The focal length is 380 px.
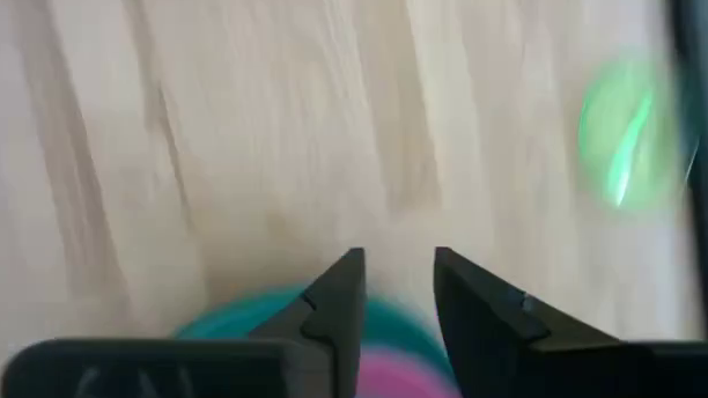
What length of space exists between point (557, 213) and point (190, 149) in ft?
1.015

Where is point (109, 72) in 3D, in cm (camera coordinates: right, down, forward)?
(-14.6, -7.6, 22.4)

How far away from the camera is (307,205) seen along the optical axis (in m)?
0.266

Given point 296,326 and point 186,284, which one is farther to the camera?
point 186,284

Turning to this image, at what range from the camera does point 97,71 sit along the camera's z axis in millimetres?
223

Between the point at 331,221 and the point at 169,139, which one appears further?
the point at 331,221

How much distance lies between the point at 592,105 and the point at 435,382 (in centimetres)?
28.8

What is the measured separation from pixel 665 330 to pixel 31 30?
1.966ft

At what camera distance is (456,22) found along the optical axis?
294 millimetres

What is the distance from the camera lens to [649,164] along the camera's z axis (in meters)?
0.368

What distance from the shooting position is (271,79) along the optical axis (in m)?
0.253

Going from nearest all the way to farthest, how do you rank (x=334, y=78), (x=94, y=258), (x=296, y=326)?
(x=296, y=326) < (x=94, y=258) < (x=334, y=78)

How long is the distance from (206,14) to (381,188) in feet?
0.540

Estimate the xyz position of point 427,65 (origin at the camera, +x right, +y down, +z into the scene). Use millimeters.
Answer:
(57, -104, 288)

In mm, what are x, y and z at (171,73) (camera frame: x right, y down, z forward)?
(-114, -78, 235)

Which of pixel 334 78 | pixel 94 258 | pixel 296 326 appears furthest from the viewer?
pixel 334 78

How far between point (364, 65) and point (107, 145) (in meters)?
0.176

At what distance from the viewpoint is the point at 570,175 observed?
1.115ft

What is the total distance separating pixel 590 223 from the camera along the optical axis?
1.152ft

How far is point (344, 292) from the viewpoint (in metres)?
0.076

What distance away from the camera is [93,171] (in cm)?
22.4

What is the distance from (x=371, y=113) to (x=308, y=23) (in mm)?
76

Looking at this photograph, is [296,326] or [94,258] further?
[94,258]
